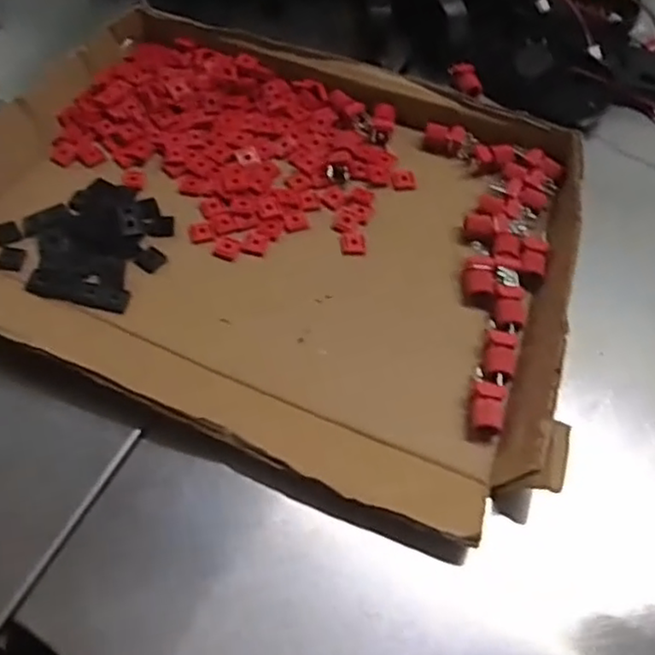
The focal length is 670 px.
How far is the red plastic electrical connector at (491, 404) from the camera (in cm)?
32.0
